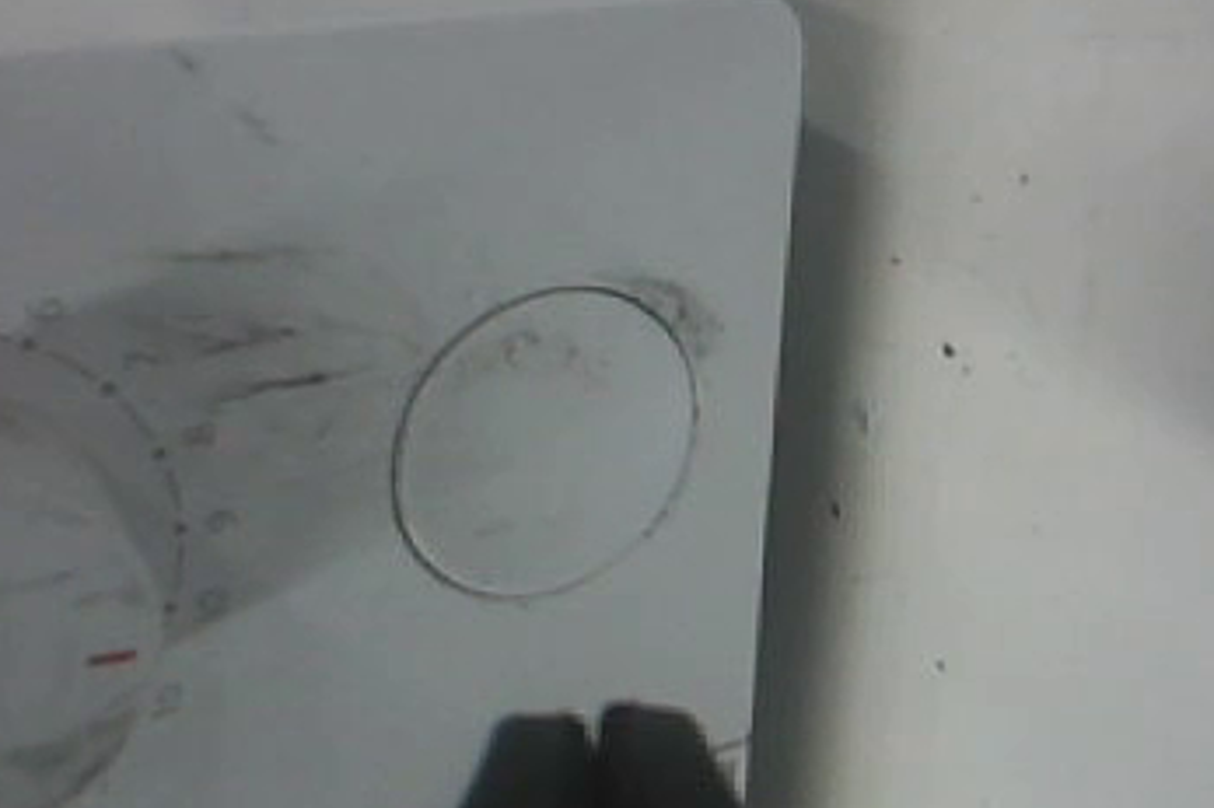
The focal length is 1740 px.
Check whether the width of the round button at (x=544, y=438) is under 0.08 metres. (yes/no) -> Yes
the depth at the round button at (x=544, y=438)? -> 184 millimetres.
